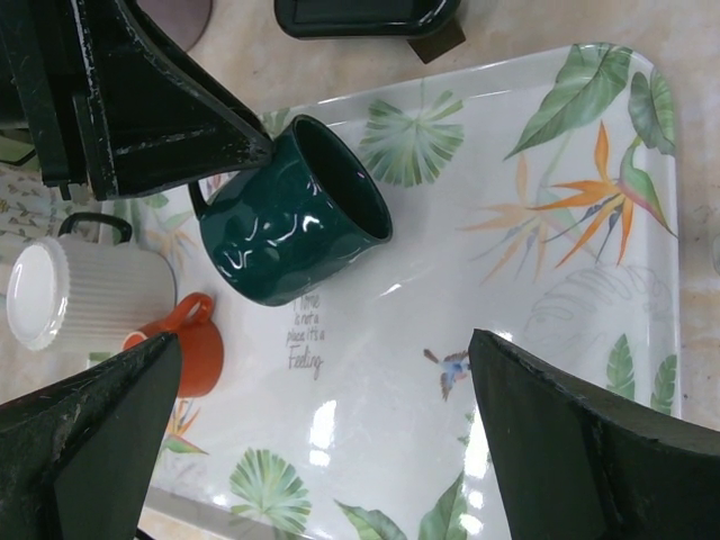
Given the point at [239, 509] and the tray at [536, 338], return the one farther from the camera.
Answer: The point at [239, 509]
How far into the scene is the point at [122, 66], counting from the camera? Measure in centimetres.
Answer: 18.6cm
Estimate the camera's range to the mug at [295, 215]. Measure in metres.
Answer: 0.247m
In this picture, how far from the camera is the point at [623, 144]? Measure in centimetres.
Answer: 25.9cm
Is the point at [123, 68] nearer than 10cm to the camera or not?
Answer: Nope
